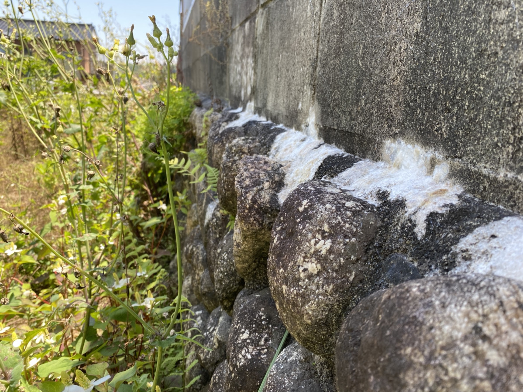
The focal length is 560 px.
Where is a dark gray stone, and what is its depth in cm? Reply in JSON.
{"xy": [319, 261], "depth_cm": 82.7}
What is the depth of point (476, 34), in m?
0.759
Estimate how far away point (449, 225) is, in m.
0.744
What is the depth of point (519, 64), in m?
0.700
